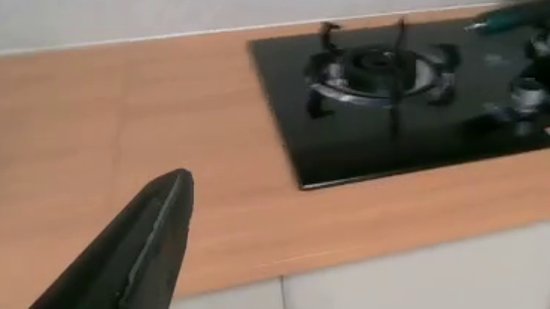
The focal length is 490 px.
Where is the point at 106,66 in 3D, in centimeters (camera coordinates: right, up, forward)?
(-21.8, 11.4, 69.1)

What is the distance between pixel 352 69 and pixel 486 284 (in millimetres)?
315

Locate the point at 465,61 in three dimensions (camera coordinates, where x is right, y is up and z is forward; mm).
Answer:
(267, 130, 666)

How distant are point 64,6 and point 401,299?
26.51 inches

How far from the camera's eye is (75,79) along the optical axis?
0.670 meters

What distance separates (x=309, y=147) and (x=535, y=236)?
0.261 m

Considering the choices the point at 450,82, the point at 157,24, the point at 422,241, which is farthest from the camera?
the point at 157,24

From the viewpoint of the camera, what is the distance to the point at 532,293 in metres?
0.555

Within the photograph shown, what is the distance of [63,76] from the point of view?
0.677 m

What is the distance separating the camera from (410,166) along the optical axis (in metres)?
0.500

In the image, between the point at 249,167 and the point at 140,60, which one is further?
the point at 140,60

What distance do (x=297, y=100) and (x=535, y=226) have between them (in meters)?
0.304

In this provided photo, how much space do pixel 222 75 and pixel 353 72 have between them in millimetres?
167

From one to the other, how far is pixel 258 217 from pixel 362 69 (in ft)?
0.909

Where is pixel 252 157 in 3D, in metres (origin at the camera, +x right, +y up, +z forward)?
(-0.022, -0.003, 0.517)

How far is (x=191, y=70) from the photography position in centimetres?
66.3

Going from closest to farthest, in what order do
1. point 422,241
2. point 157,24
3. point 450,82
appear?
point 422,241
point 450,82
point 157,24

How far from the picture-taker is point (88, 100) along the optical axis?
0.620 m

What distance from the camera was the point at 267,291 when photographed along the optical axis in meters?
0.467

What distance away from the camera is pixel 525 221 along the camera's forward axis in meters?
0.448

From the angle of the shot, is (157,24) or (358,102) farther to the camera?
(157,24)

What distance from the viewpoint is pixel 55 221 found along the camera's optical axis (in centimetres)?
45.8
